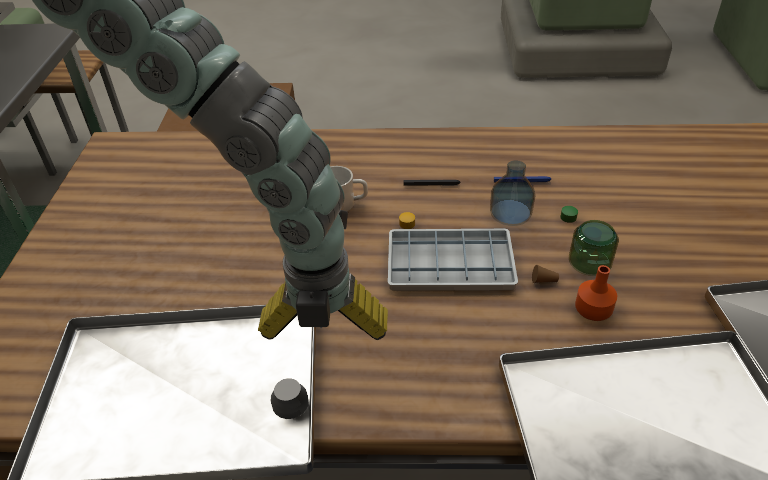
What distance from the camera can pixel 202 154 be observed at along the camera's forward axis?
189.7 cm

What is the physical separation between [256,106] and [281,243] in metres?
0.147

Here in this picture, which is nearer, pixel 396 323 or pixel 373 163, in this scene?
pixel 396 323

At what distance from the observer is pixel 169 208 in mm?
1717

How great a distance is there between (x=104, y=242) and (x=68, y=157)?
1942mm

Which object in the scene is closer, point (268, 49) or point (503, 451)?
point (503, 451)

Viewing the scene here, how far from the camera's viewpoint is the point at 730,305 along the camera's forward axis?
55.22 inches

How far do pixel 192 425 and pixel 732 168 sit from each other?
1497 millimetres

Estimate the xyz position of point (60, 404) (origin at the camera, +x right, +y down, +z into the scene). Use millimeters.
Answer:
(-623, 317, 1271)

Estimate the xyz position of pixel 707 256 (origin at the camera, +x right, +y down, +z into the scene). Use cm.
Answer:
(74.5, 3.8, 152.1)

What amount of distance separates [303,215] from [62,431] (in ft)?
2.912

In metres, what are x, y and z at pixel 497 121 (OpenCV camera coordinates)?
(0.588, -0.614, 3.420)

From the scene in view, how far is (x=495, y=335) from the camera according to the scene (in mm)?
1368

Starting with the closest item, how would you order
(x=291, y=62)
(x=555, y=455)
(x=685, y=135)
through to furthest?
(x=555, y=455)
(x=685, y=135)
(x=291, y=62)

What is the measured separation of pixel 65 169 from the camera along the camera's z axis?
3223 mm

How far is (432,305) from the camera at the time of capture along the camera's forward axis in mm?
1436

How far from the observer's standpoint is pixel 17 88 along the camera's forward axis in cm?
228.9

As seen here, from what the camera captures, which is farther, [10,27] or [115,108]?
[115,108]

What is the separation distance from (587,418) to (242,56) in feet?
11.274

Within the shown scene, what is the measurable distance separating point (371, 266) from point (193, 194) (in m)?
0.560

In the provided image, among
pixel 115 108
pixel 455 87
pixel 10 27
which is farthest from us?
pixel 455 87

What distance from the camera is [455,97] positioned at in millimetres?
3614

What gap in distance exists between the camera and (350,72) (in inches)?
152.18
